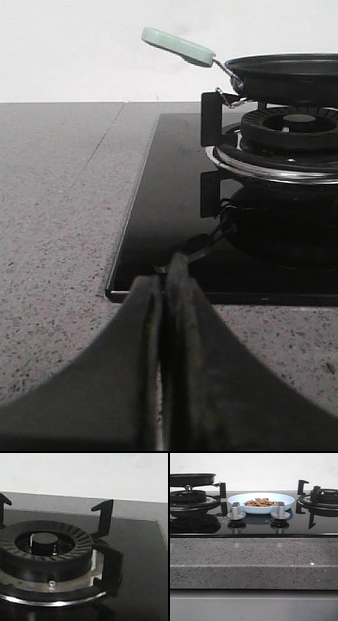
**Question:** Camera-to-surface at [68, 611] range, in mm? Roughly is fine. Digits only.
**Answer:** 381

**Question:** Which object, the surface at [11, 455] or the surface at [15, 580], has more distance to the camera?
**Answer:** surface at [11, 455]

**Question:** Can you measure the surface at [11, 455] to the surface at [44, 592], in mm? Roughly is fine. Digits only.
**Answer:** 371

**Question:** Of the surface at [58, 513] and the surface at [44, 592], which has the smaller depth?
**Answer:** surface at [44, 592]

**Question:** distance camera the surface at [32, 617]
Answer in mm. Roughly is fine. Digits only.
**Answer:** 366

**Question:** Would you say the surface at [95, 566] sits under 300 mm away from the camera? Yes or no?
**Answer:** no

